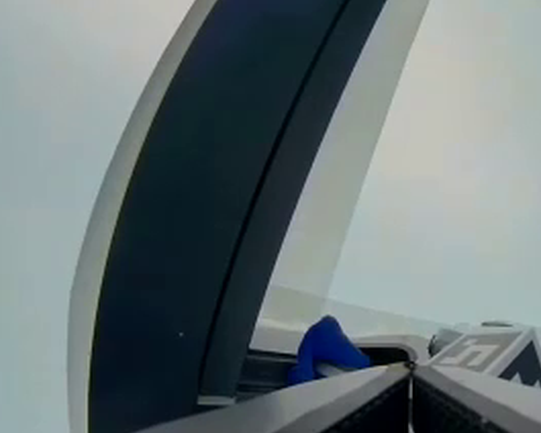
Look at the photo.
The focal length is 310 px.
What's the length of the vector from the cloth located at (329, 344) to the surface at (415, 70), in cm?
33.8 cm
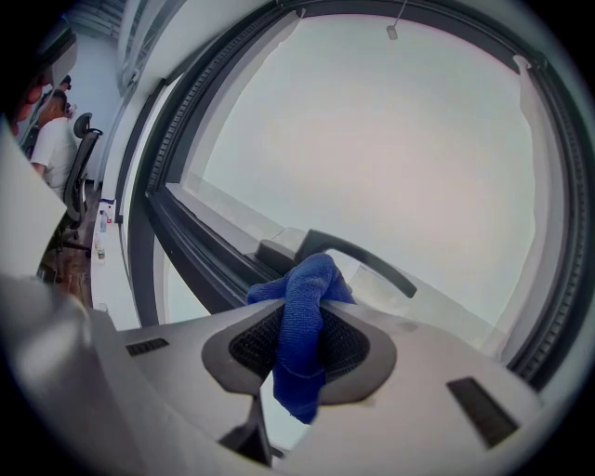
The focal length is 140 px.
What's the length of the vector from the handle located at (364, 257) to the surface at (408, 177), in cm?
11.3 cm
